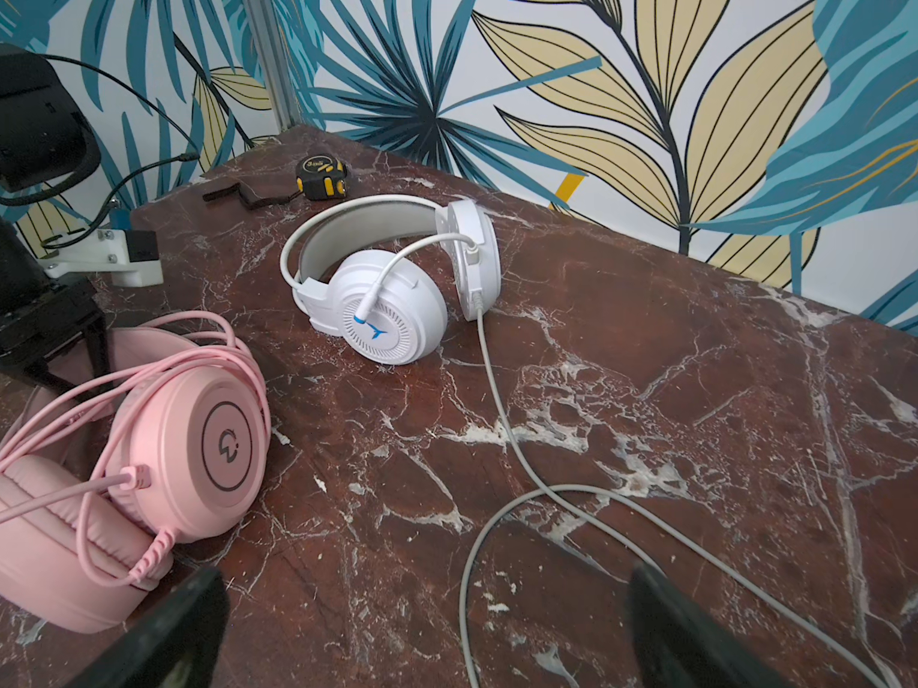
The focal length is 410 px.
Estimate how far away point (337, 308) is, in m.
0.320
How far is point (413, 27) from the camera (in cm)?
51.0
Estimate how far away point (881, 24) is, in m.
0.299
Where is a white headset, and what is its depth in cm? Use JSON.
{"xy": [378, 303], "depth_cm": 29.9}
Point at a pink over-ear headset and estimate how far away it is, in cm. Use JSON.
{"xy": [182, 456], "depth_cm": 21.7}
